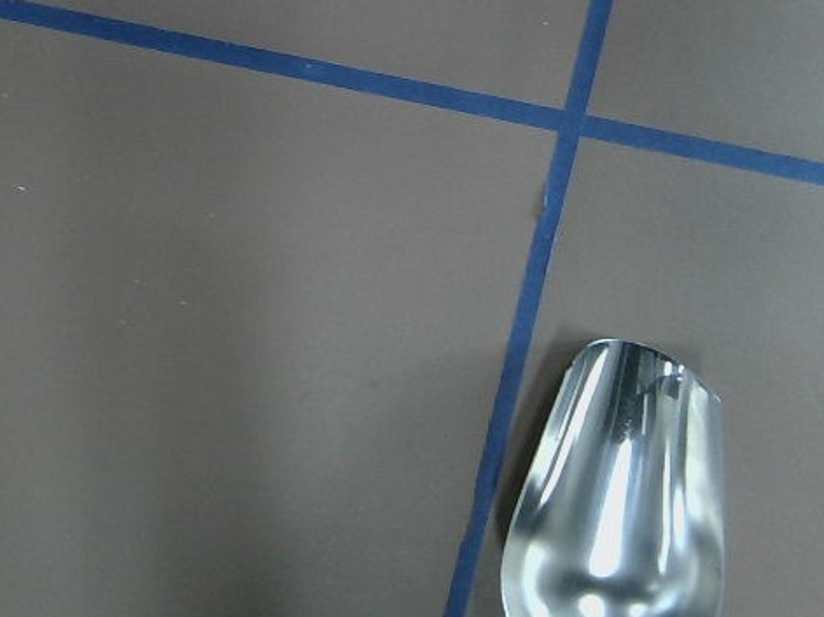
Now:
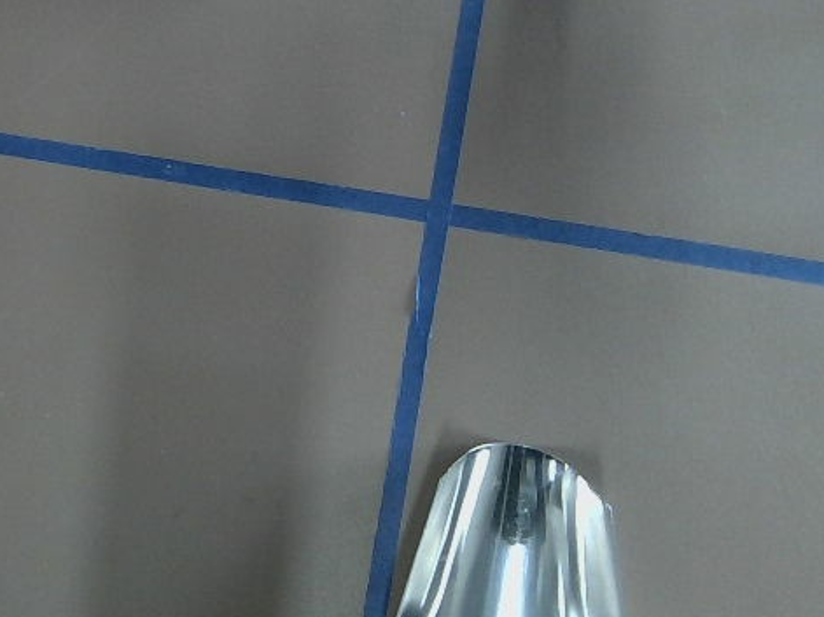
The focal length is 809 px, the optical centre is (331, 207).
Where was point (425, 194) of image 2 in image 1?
[560, 104]
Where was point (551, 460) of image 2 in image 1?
[664, 356]
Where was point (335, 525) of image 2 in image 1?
[454, 409]
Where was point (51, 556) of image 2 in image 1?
[187, 432]
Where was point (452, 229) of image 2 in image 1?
[583, 140]
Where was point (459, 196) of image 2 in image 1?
[592, 108]
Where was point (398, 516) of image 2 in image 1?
[513, 403]
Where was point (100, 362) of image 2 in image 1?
[236, 255]
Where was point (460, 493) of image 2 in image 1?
[582, 382]
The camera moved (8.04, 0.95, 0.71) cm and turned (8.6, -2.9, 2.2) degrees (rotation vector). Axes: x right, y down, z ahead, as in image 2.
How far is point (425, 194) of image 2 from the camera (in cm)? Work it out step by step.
Match in image 1: (560, 104)
Lens distortion: small
With the camera's turn undone = (560, 104) rotated by (-8.6, 2.9, -2.2) degrees = (601, 216)
Parallax in x = 601 - 425 = 176 px
Pixels from centre = 601 - 331 = 270 px
Depth = (focal length * move right - pixels from centre * move ahead) / parallax = (809 * 8.04 - 270 * 0.71) / 176 = (6504.36 - 191.7) / 176 = 6312.66 / 176 = 35.9 cm
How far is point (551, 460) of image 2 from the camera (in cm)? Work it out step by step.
Match in image 1: (664, 356)
Lens distortion: small
With the camera's turn undone = (664, 356) rotated by (-8.6, 2.9, -2.2) degrees = (736, 476)
Parallax in x = 736 - 551 = 185 px
Pixels from centre = 736 - 331 = 405 px
Depth = (focal length * move right - pixels from centre * move ahead) / parallax = (809 * 8.04 - 405 * 0.71) / 185 = (6504.36 - 287.55) / 185 = 6216.81 / 185 = 33.6 cm
